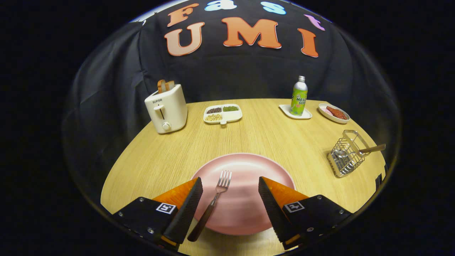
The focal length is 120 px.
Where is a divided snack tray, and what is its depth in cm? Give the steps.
Location: (223, 113)
Opposite edges: (203, 116), (242, 112)
Span in pixels = √((242 - 203)² + (116 - 112)²) = 39 px
Physical span ≈ 16.6 cm
Depth = focal length · physical span / span in pixels = 120 · 16.6 / 39 = 51.1 cm
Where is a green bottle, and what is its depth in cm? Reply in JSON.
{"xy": [299, 96], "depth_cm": 39.9}
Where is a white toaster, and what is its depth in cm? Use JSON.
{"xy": [167, 108], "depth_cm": 35.6}
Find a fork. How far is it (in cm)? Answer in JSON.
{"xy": [213, 199], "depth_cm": 18.3}
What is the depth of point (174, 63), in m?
0.587
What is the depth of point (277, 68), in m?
0.576
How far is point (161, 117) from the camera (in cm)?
36.7
